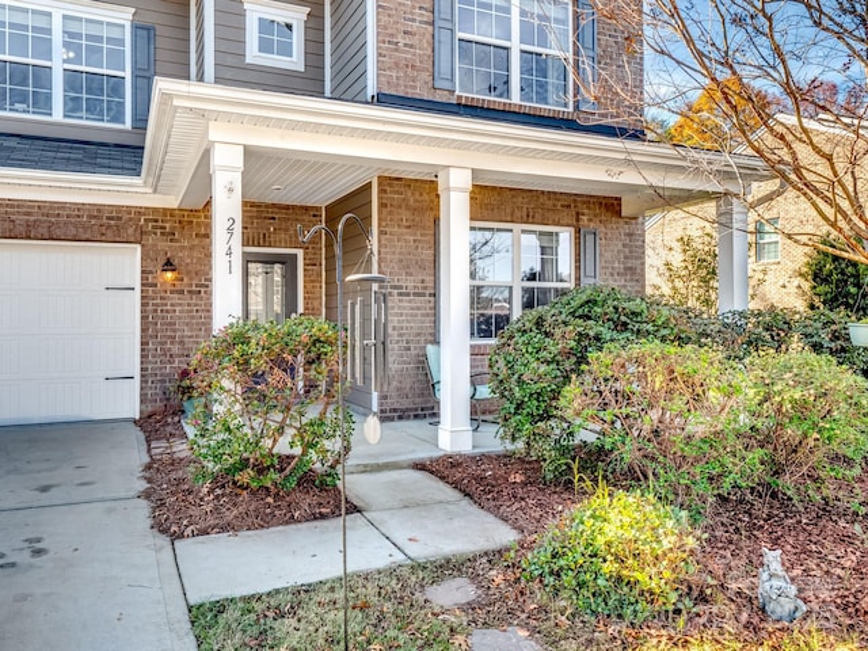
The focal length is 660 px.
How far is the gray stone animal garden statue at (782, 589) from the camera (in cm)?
289.8
